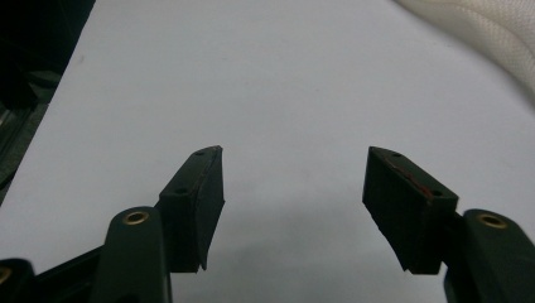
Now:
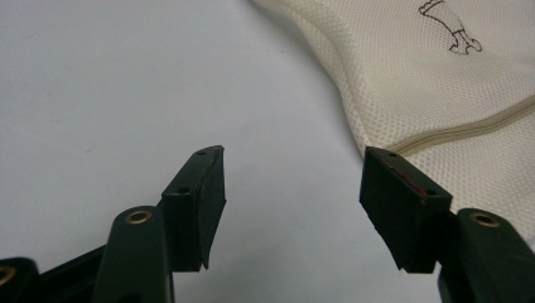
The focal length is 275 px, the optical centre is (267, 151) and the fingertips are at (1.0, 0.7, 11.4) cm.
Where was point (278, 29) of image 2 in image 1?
[440, 29]
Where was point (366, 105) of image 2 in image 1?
out of view
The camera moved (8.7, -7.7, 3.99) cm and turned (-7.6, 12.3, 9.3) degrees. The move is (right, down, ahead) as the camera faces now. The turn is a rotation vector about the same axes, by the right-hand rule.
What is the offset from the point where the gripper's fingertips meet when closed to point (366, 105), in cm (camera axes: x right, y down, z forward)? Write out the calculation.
Same point in image 1: out of view, so can't triangulate
Estimated depth ~ 20.2 cm
Right of the camera = (x - centre x) * depth / focal length = (366 - 267) * 20.2 / 275 = 7.3 cm
Down from the camera = (y - centre y) * depth / focal length = (105 - 151) * 20.2 / 275 = -3.4 cm
Offset = (right, down, depth) - fingertips = (7.3, -3.4, 20.2) - (1.0, 0.7, 11.4) = (6.3, -4.1, 8.8) cm
Between the fingers? no
